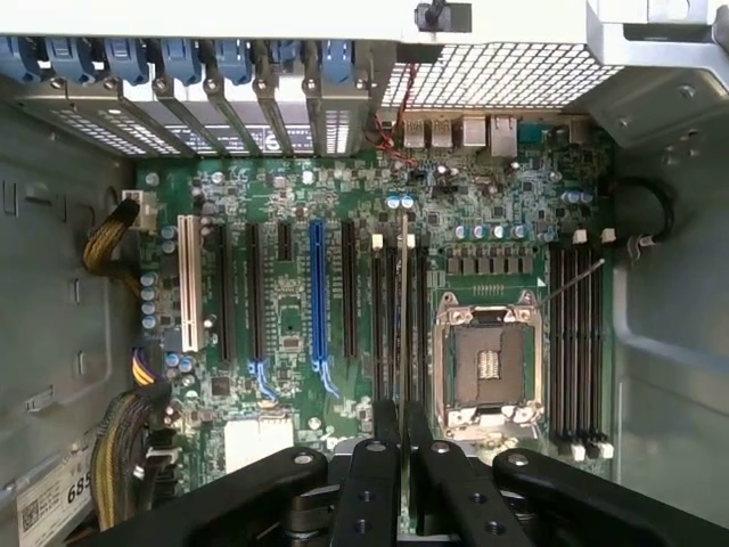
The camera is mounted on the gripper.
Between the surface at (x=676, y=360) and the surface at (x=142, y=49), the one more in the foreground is the surface at (x=142, y=49).
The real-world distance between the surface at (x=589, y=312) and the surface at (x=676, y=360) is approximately 0.063 m.
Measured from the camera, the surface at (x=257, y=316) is 0.288 m away.
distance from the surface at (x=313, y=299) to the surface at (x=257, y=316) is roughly 0.037 m
